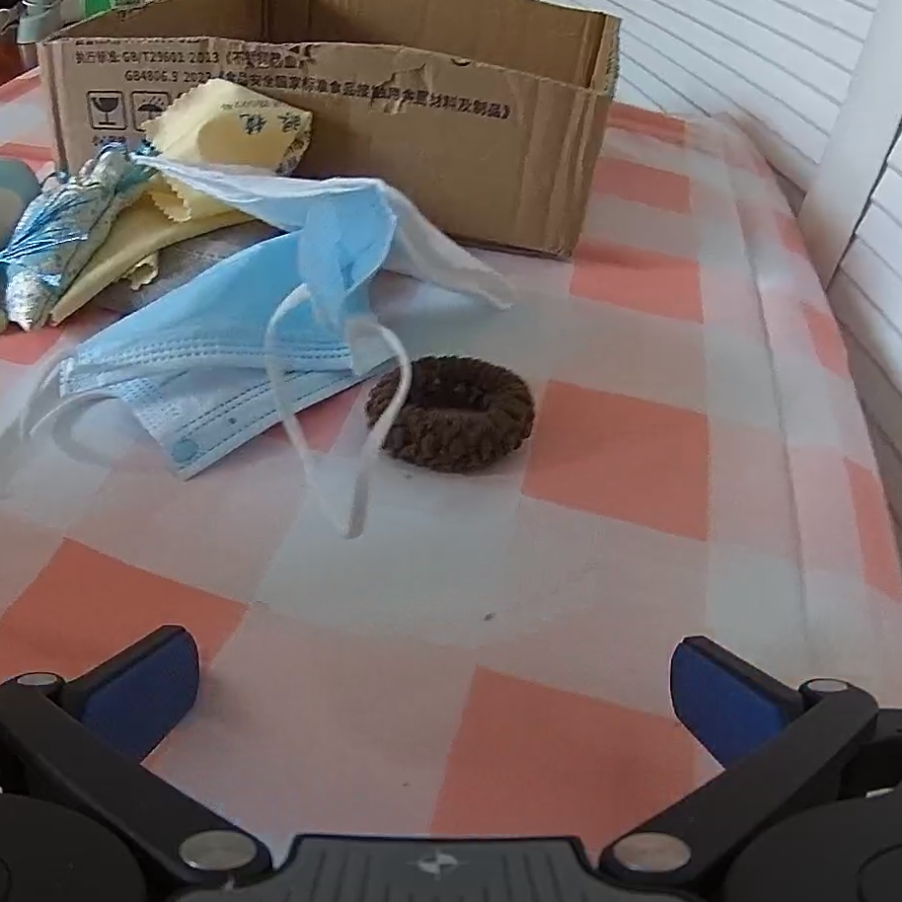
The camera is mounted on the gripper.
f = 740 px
<question>Looking at the picture, what's the actual width of the brown scrunchie?</question>
<answer>3.8 centimetres, roughly.</answer>
<question>Where along the depth axis is the brown scrunchie, counting from the camera?</question>
<answer>Maybe 20.7 centimetres.</answer>
<question>Now find how far the brown cardboard box @ x=464, y=96 is from the blue face mask @ x=245, y=340.</question>
<answer>Estimated: 12.8 centimetres.</answer>
